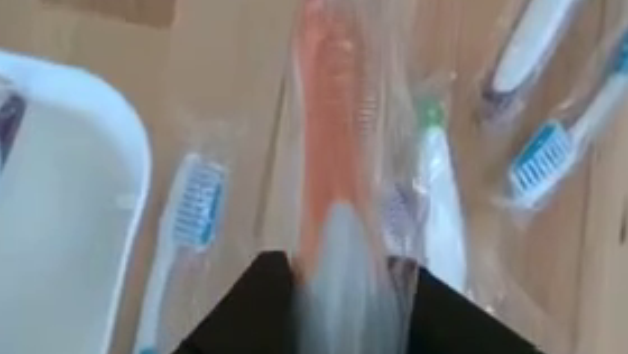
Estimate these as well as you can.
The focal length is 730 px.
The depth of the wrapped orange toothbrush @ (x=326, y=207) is 4 inches.
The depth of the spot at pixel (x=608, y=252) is 11 inches.
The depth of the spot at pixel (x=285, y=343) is 3 inches.
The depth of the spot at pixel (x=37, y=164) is 8 inches.
